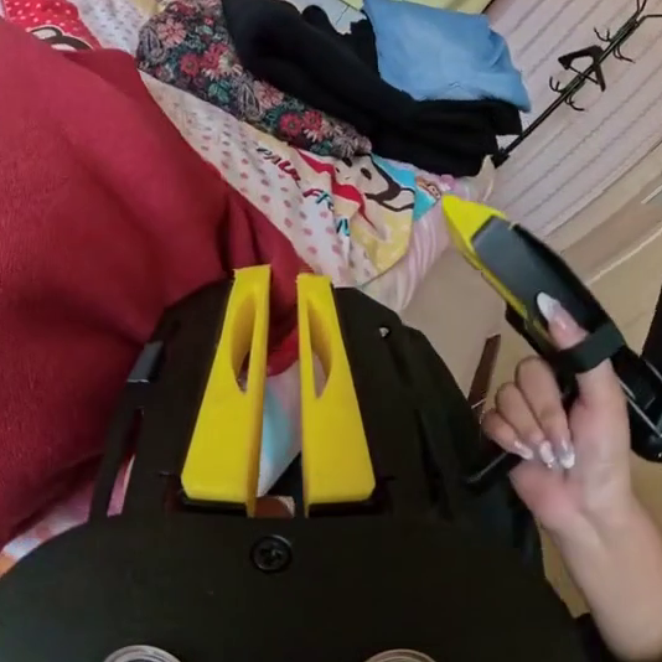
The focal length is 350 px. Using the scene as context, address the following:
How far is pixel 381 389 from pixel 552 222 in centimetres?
283.4

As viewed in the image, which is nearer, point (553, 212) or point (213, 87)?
point (213, 87)

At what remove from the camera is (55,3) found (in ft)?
0.794

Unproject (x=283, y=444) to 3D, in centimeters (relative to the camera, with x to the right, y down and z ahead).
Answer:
(-3.1, 7.8, 23.3)

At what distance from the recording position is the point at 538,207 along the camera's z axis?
2.233 meters

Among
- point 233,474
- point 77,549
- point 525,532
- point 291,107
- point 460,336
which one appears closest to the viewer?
point 77,549

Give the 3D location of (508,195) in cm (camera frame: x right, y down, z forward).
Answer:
(132.4, -93.7, 227.0)

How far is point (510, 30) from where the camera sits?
1459 mm

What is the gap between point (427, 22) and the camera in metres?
0.453

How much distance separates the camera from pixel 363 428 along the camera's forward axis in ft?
0.256

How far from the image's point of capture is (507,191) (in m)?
2.254

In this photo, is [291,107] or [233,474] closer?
[233,474]

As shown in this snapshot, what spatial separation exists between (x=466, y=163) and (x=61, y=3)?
74.7cm

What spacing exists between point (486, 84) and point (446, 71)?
6.9cm

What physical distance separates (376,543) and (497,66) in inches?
27.15

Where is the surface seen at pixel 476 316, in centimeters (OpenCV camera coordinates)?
(86.6, -6.8, 200.4)

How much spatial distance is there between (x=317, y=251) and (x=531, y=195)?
255.4cm

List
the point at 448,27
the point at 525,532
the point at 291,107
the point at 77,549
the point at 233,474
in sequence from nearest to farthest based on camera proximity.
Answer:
1. the point at 77,549
2. the point at 233,474
3. the point at 525,532
4. the point at 291,107
5. the point at 448,27

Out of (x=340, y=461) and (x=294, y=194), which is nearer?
(x=340, y=461)

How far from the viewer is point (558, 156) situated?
1.898m

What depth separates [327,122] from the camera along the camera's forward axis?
1.265 feet

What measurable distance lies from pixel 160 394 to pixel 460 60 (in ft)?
2.053

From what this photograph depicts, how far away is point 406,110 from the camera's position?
406mm
